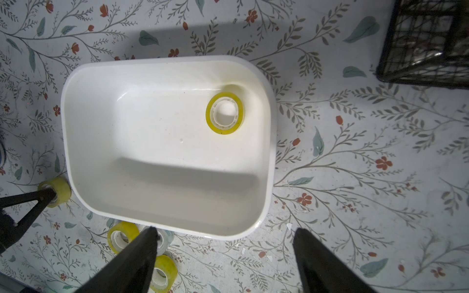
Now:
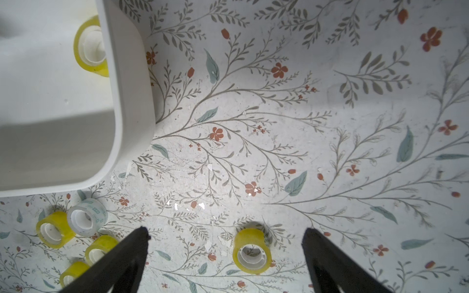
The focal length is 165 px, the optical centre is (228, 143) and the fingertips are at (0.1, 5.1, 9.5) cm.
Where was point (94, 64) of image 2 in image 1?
[221, 127]
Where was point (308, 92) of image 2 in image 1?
[408, 189]
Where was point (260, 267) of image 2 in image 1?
out of view
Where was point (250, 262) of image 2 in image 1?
out of view
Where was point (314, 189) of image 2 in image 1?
[392, 278]
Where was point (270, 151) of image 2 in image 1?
[354, 229]
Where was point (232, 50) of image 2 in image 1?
[342, 134]
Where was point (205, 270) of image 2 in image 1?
out of view
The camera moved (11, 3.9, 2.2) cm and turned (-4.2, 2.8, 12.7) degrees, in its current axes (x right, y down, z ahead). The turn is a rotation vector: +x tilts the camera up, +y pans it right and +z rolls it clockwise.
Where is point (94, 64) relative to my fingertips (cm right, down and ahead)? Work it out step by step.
In image 1: (221, 127)
Lens distortion: small
With the camera's turn undone = (221, 127) rotated by (4.2, -2.8, -12.7) degrees = (208, 118)
Shift in x = 208 − 94 = 114 px
Pixels from centre = 208 − 228 = -20 px
Depth = (focal length × move right − pixels from centre × move ahead) / shift = (165 × 11 − (-20) × 2.2) / 114 = (1815 − (-44)) / 114 = 1859 / 114 = 16.3 cm
Right of the camera ≈ -13.2 cm
Down from the camera ≈ -7.3 cm
From the fingertips = (right, down, depth) − fingertips = (-13.2, -7.3, 16.3) − (0.1, 5.1, 9.5) = (-13.3, -12.4, 6.8) cm
Between the fingers? no
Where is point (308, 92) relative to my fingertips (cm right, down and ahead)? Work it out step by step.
In image 1: (408, 189)
Lens distortion: small
With the camera's turn undone = (408, 189) rotated by (4.2, -2.8, -12.7) degrees = (394, 137)
Shift in x = 394 − 308 = 86 px
Pixels from centre = 394 − 228 = 166 px
Depth = (focal length × move right − pixels from centre × move ahead) / shift = (165 × 11 − 166 × 2.2) / 86 = (1815 − 365.2) / 86 = 1449.8 / 86 = 16.9 cm
Right of the camera ≈ 8.4 cm
Down from the camera ≈ -4.9 cm
From the fingertips = (right, down, depth) − fingertips = (8.4, -4.9, 16.9) − (0.1, 5.1, 9.5) = (8.3, -10.0, 7.4) cm
Between the fingers? no
